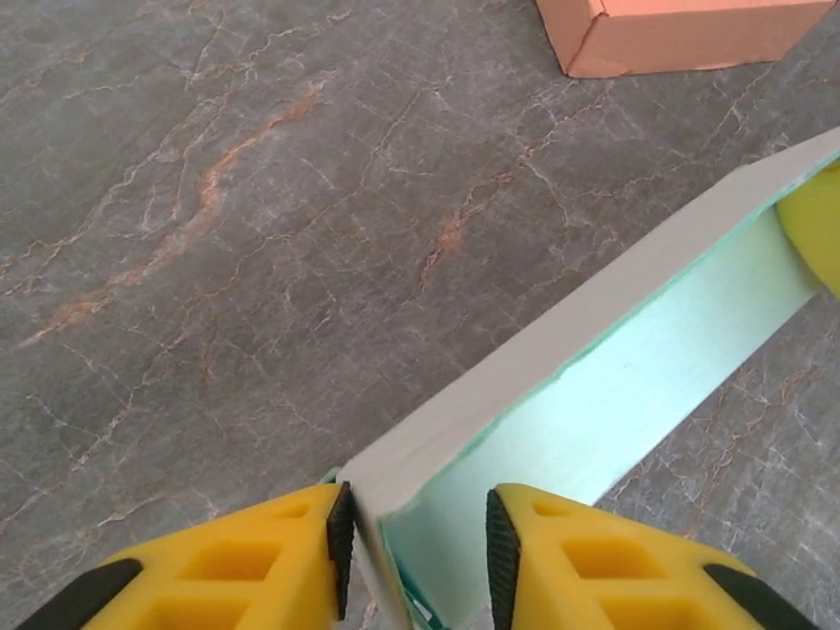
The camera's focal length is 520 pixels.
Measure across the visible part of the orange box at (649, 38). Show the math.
True size: about 15.1 cm
Edges: (549, 38), (799, 38)
Size in pixels = 799 - 549 = 250 px
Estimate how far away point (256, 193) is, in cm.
24.0
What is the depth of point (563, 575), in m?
0.060
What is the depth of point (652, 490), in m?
0.223
